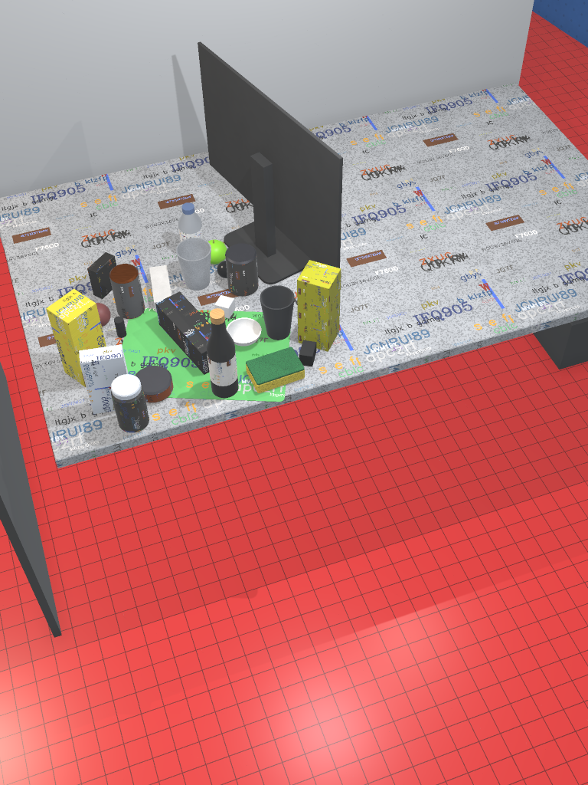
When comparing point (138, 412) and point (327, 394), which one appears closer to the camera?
point (138, 412)

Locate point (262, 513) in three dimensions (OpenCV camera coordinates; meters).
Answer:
(-0.088, 0.343, 2.726)

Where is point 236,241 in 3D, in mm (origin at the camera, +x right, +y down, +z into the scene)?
(-146, -381, 2422)

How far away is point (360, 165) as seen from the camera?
2.634 m

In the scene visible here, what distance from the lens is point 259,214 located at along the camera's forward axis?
7.576ft

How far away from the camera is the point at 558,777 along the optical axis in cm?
223.9

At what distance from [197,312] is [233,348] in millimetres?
208

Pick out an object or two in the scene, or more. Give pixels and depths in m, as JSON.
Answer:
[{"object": "can", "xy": [242, 269], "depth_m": 2.237}, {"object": "bottle", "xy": [221, 357], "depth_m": 2.001}]

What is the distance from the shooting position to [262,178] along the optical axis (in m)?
2.206

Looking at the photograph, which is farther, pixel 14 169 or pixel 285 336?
pixel 14 169

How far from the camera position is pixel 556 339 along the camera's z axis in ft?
9.895

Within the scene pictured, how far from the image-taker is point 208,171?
2.629m

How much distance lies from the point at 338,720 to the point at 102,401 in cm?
97.8

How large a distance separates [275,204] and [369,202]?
0.359 metres

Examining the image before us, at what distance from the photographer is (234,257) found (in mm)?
2236

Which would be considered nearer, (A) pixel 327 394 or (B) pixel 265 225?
(B) pixel 265 225

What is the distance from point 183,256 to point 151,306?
0.143m

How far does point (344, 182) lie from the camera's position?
258.7 cm
